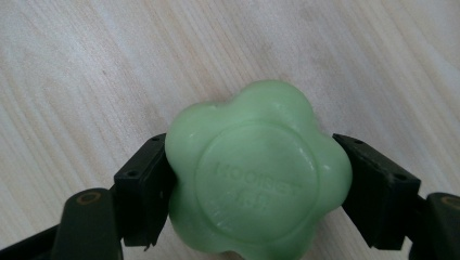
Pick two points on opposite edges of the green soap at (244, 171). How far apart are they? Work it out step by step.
Actual size ≈ 5.0 cm
Edges: (177, 175), (349, 165)
Size in pixels = sqrt((349 - 177)^2 + (175 - 165)^2) = 172 px
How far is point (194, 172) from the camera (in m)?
0.07
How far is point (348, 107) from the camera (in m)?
0.11
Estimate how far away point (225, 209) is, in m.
0.06
